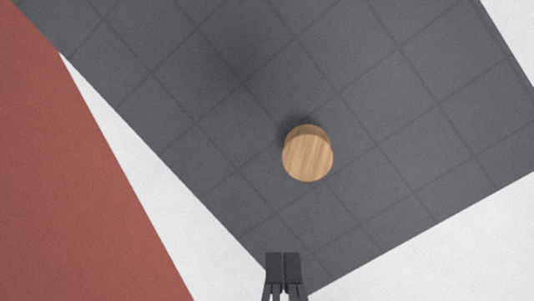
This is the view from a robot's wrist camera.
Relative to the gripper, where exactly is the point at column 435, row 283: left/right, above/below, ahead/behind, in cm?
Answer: 14.0 centimeters right, then 13.5 centimeters down, then 9.9 centimeters forward
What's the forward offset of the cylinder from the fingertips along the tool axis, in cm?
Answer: 10.1 centimeters
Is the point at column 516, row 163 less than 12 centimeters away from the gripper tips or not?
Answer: No
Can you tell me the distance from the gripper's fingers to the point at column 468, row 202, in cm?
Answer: 19.1 centimeters
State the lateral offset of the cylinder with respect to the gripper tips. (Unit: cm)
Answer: 2.2 centimeters right
